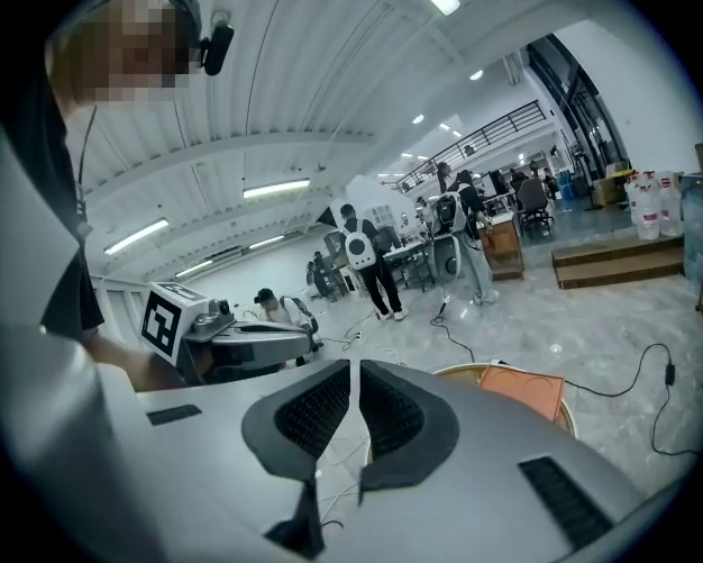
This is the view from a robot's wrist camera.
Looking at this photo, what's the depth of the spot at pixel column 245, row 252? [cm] Maybe 483.3 cm.
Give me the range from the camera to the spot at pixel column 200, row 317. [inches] It's 5.7 in away.
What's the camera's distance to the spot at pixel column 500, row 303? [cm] The spot at pixel column 500, row 303 sits about 140.3 cm away.
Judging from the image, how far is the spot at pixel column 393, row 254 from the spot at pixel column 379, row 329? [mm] 1372 mm
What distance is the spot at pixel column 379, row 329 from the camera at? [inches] The camera is 85.1 in from the spot at pixel column 379, row 329.
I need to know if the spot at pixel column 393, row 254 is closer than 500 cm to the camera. yes
